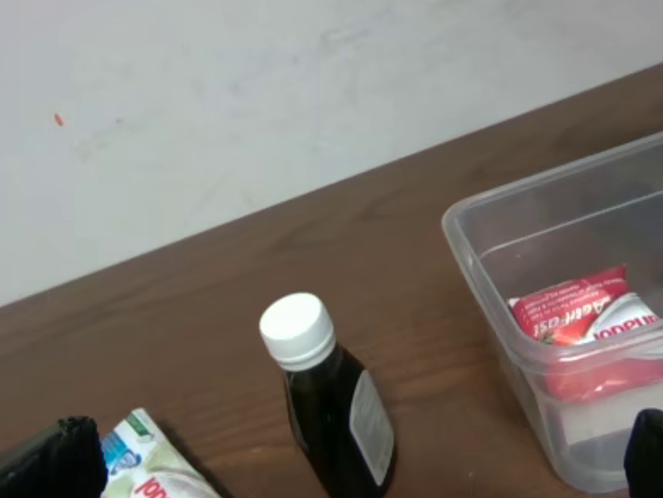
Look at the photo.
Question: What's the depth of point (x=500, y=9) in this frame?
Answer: Approximately 55.3 cm

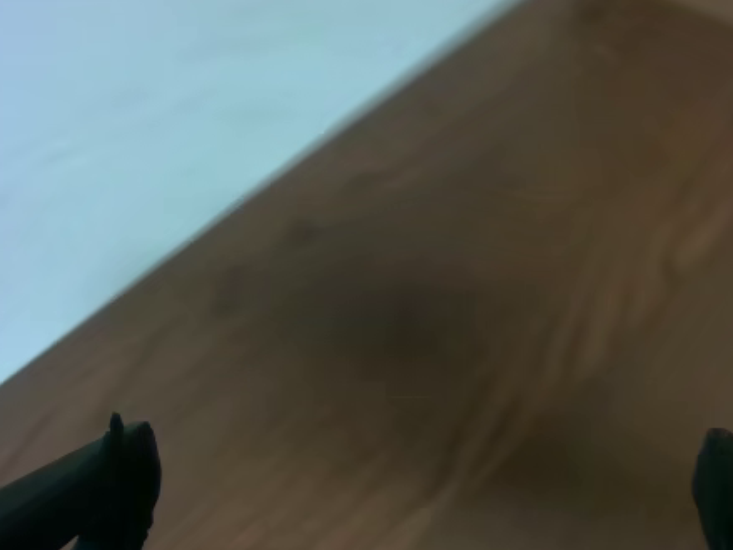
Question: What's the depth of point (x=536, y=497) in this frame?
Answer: Approximately 34.3 cm

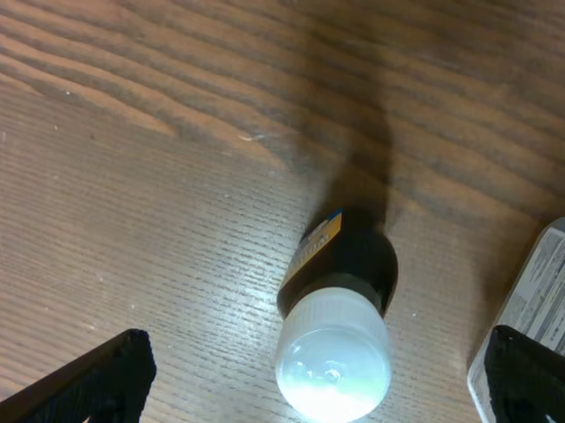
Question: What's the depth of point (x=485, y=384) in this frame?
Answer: Approximately 18.2 cm

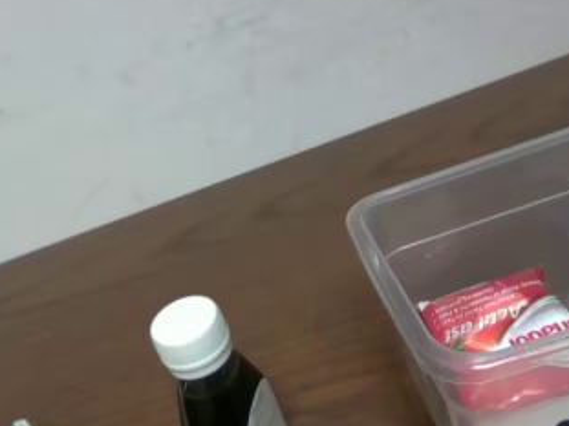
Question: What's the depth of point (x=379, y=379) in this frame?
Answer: Approximately 33.4 cm

